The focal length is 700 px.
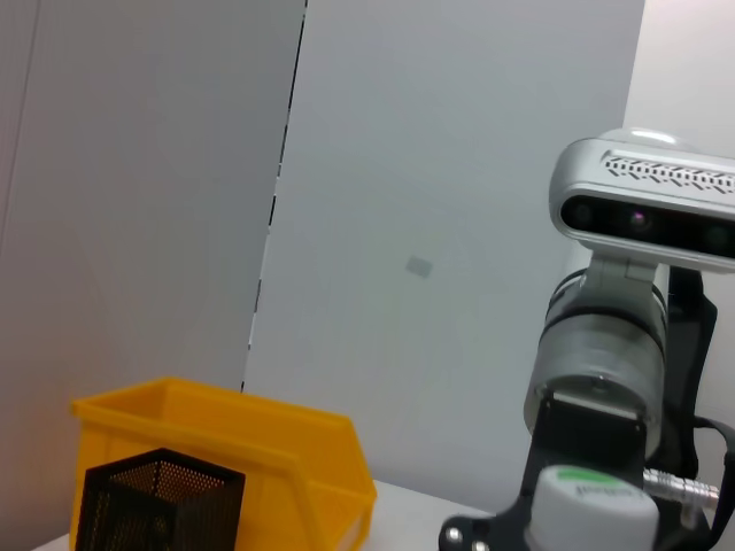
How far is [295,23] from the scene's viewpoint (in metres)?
0.838

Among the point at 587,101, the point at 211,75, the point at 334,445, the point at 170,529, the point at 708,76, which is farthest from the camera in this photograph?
the point at 708,76

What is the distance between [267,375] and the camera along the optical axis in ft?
2.889

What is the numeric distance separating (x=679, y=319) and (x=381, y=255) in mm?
1642

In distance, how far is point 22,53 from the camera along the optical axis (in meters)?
0.494

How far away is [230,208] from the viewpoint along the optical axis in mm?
781

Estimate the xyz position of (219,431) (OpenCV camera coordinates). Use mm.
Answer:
(-125, 137, 626)

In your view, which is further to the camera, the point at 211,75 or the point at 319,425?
the point at 211,75

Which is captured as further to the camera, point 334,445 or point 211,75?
point 211,75

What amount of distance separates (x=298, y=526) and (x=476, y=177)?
47.7cm

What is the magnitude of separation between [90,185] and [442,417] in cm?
47.9

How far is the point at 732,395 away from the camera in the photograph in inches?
90.39

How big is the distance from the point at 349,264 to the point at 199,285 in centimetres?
19.2

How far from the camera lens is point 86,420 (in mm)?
519

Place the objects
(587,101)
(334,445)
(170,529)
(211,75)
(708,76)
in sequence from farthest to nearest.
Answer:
(708,76) → (587,101) → (211,75) → (334,445) → (170,529)

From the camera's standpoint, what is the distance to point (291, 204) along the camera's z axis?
2.840 ft

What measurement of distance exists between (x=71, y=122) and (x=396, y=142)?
39.5 centimetres

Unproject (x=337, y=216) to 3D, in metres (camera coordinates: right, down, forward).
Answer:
(-0.028, -0.076, 0.855)

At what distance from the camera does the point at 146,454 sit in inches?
18.55

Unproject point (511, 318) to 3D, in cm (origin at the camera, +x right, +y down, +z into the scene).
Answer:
(17.8, 4.7, 81.9)

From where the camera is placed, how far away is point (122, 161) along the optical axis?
0.606 m

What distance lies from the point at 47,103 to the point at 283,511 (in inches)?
13.48

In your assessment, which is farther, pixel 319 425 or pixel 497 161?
pixel 497 161
